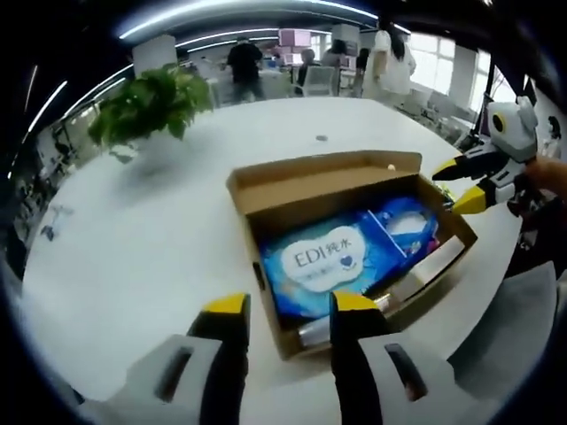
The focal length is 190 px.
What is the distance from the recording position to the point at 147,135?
1.066 ft

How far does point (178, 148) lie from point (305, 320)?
20.56 inches

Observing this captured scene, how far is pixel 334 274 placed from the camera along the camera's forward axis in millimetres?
209

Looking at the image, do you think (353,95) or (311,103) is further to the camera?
(353,95)

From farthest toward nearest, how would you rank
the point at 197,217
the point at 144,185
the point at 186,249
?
the point at 144,185
the point at 197,217
the point at 186,249

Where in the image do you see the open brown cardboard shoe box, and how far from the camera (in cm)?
(330, 177), 36.1 cm

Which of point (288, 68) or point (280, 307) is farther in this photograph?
point (288, 68)

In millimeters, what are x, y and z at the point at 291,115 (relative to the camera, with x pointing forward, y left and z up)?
(690, -7, 388)

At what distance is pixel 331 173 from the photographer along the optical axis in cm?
37.3

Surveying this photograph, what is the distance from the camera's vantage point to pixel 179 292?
8.54 inches

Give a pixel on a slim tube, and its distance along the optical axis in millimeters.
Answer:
(319, 329), 166 millimeters

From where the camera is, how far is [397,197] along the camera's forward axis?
264 millimetres

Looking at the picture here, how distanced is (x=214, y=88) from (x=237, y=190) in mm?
2931

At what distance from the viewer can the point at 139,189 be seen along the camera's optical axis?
384 mm

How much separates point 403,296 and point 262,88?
9.960 feet

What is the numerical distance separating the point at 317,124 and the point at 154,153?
53.8cm

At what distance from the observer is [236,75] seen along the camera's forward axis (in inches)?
81.31

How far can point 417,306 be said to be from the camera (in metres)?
0.194

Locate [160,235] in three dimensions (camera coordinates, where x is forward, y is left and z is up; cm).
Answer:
(28.6, 24.0, -4.4)
